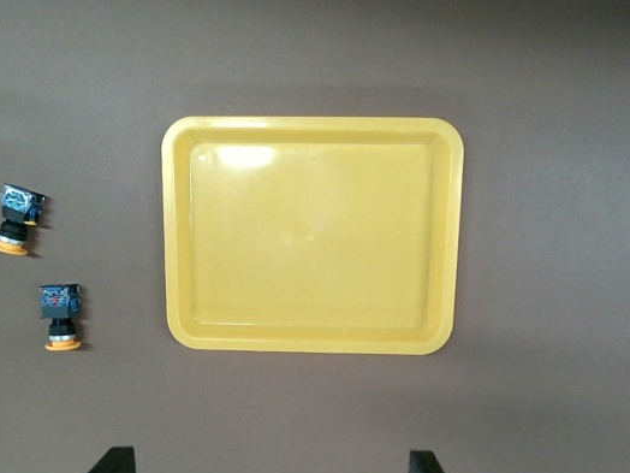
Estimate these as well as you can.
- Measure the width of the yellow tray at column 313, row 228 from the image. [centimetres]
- Approximately 33.2 centimetres.
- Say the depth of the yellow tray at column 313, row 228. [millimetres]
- Approximately 551 millimetres.
